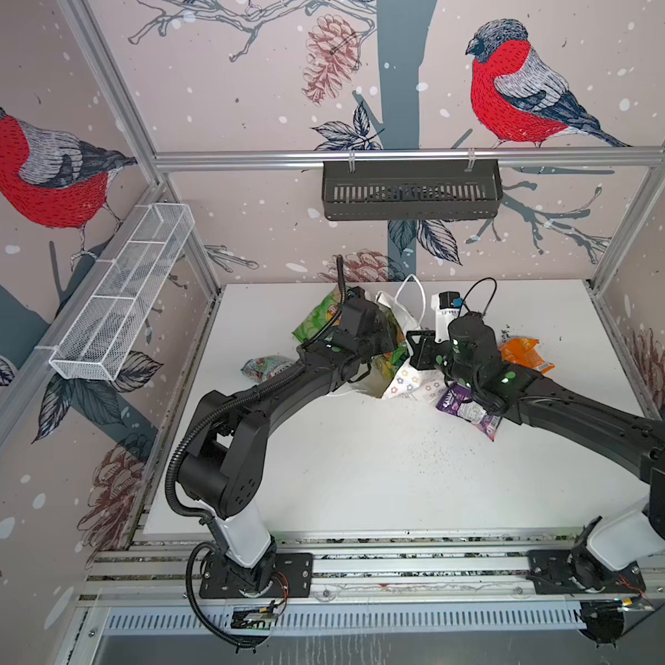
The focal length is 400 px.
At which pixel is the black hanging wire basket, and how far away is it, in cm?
(351, 193), 94.8 cm
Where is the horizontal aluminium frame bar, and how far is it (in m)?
(341, 156), 0.945 m
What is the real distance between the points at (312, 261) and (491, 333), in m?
0.74
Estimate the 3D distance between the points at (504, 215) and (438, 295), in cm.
48.1
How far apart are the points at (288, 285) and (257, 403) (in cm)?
77.5
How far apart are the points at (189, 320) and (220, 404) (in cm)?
77.8
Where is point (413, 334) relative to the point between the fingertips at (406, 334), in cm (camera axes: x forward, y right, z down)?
-2.7, 1.3, -0.2
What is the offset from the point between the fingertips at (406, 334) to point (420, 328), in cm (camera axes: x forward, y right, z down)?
-2.3, 2.7, -1.4
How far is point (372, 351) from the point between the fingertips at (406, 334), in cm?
8.0
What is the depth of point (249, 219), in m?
1.09
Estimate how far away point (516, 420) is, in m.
0.59
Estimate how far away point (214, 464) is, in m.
0.47
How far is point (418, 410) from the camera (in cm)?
96.2
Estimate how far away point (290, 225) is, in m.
1.12
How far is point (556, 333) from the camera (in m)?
1.12
